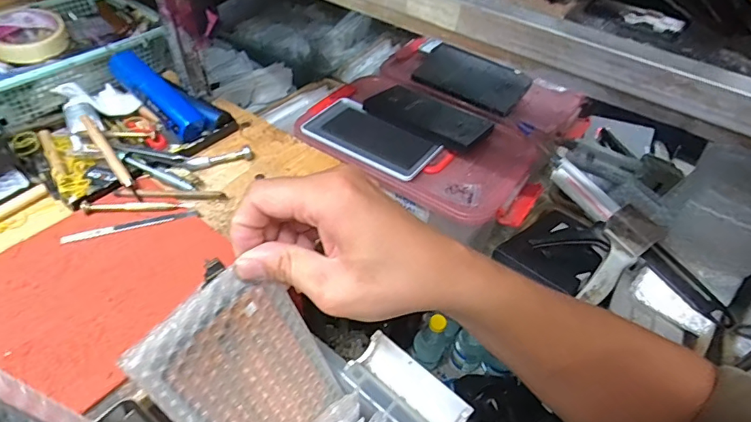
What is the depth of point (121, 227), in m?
0.47
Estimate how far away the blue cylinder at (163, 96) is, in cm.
56.8
